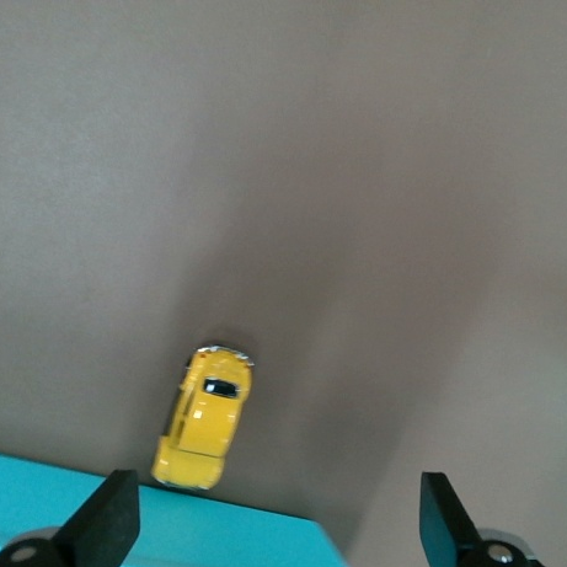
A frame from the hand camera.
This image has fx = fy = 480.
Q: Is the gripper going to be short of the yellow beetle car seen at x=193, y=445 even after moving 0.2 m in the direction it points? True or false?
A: False.
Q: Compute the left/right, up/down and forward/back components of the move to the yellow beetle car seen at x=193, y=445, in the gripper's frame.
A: Move 6.8 cm left, 4.7 cm down and 14.7 cm forward.
